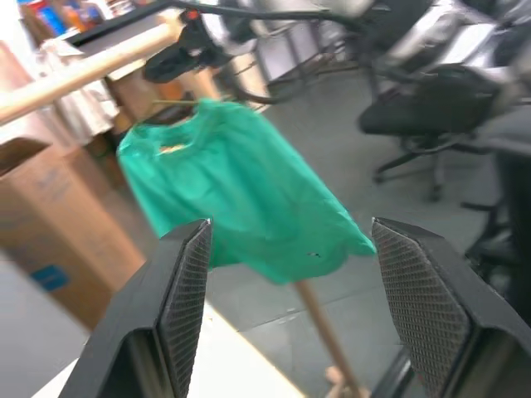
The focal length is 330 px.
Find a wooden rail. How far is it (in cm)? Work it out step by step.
Pixel: (75, 70)
Edge pixels: (84, 58), (94, 81)
Apparent span = √((94 - 84)² + (81 - 58)²) = 25 px
Actual span ≈ 3.6 cm
Depth = focal length · actual span / apparent span = 330 · 3.6 / 25 = 47.5 cm
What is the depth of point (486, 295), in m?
0.064
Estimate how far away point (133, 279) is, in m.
0.070
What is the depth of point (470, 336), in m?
0.060
